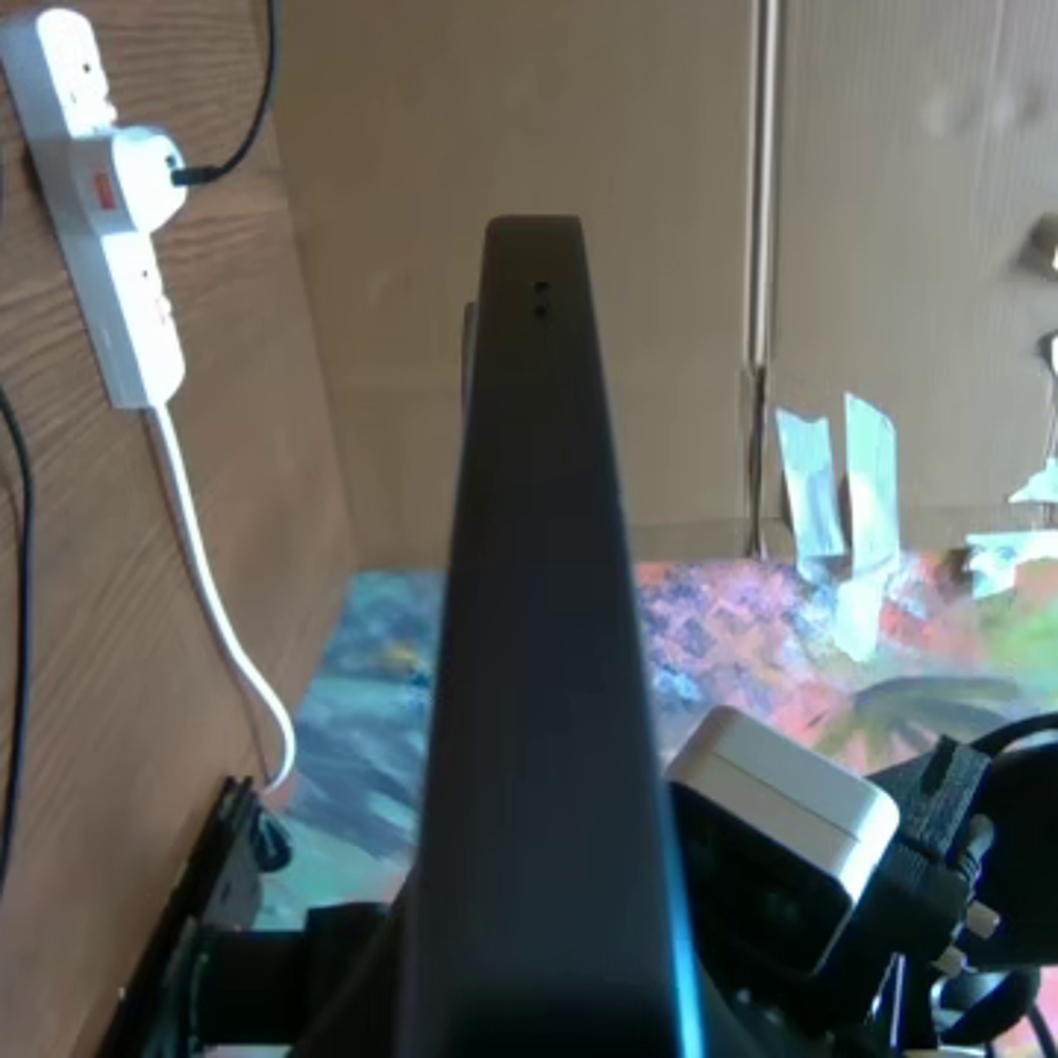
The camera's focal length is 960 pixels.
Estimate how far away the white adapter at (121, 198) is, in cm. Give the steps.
Physical size ≈ 6.3 cm
Opposite edges: (55, 220), (172, 182)
Size in the image = √((172 - 55)² + (220 - 182)²) = 123 px
Depth = focal length · physical size / size in the image = 960 · 6.3 / 123 = 49.2 cm
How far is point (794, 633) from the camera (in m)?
1.11
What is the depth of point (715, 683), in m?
1.14
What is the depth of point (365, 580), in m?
1.09
